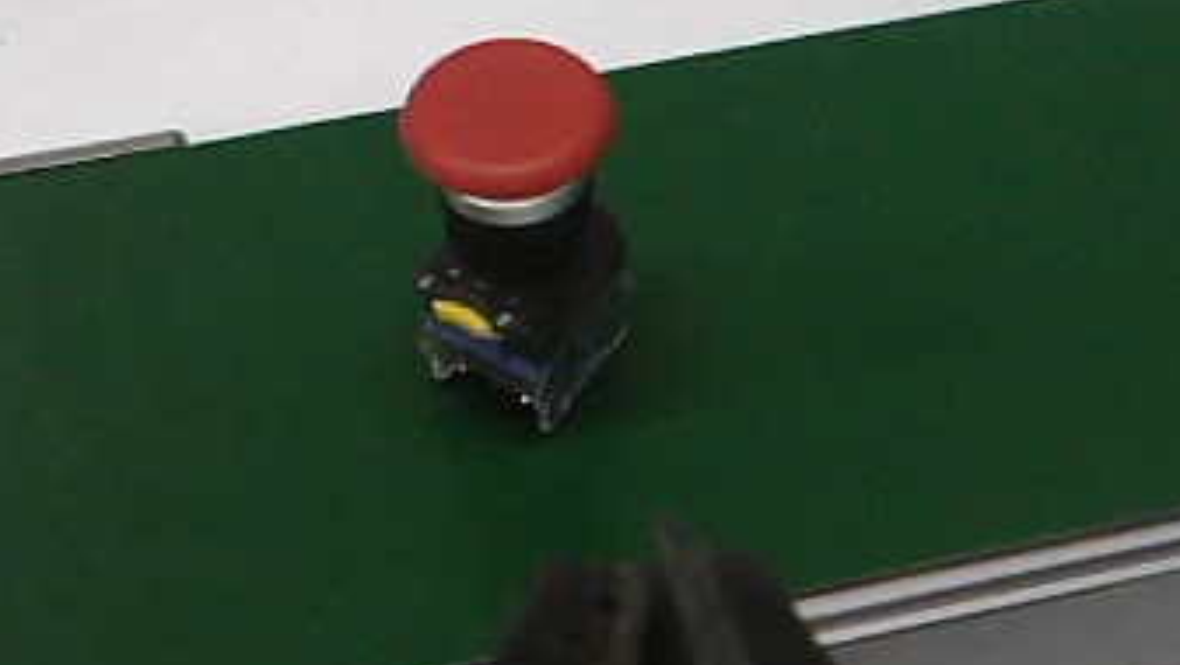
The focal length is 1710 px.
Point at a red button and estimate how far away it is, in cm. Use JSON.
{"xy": [509, 117], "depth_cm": 30.1}
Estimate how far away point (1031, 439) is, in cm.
35.0
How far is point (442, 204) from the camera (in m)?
0.313
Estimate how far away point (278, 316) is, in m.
0.374
